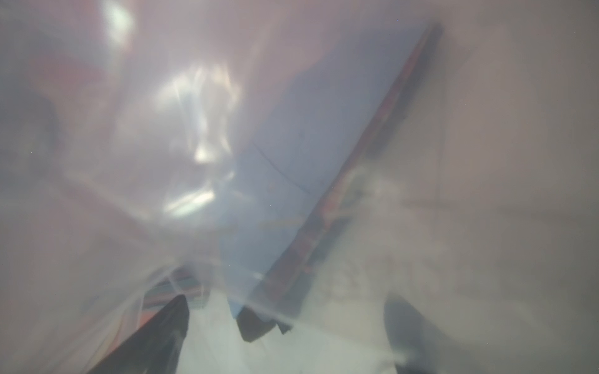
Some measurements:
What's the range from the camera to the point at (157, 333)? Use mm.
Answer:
74 mm
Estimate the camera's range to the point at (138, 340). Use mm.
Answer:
69 mm
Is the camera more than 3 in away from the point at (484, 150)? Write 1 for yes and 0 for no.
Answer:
1
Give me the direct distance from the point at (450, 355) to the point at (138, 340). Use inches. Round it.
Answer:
4 in
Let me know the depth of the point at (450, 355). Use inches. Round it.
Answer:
2 in
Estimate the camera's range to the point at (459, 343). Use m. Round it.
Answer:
0.12 m
